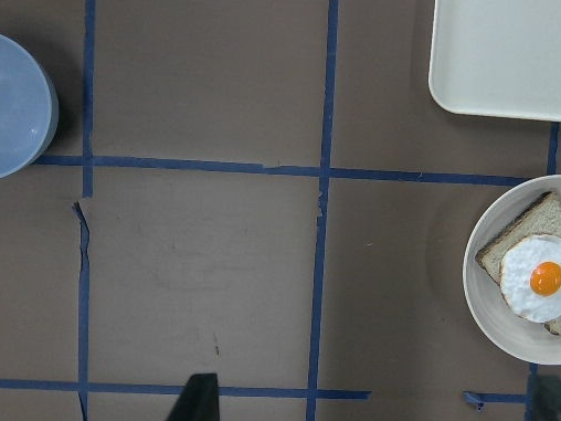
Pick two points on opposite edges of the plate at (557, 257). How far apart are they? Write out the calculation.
Real size ~ 19.7 cm
Opposite edges: (557, 176), (557, 364)
Apparent size = 364 - 176 = 188 px
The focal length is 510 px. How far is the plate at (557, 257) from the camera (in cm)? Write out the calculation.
Depth = focal length * real size / apparent size = 510 * 19.7 / 188 = 53.4 cm
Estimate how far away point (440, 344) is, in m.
0.553
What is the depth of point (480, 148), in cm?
53.9
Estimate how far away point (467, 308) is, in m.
0.551
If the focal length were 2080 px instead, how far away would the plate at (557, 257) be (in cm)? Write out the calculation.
Depth = focal length * real size / apparent size = 2080 * 19.7 / 188 = 218.0 cm
